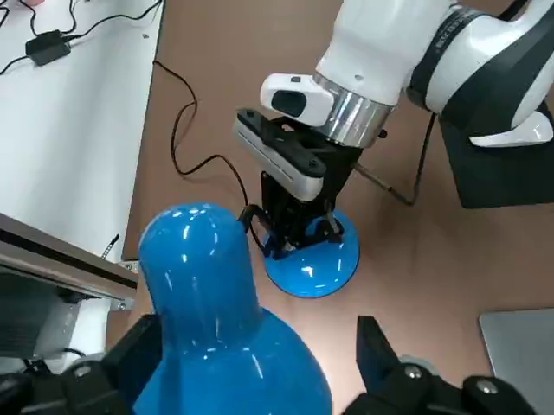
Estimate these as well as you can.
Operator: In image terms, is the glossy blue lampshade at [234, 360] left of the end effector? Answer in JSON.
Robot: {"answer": true}
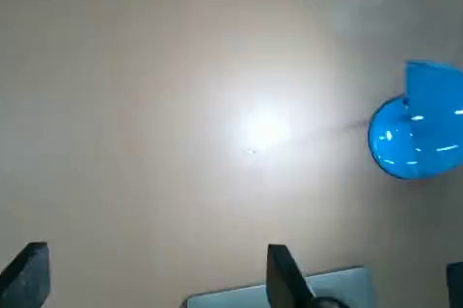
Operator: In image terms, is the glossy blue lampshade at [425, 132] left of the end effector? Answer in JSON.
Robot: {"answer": false}
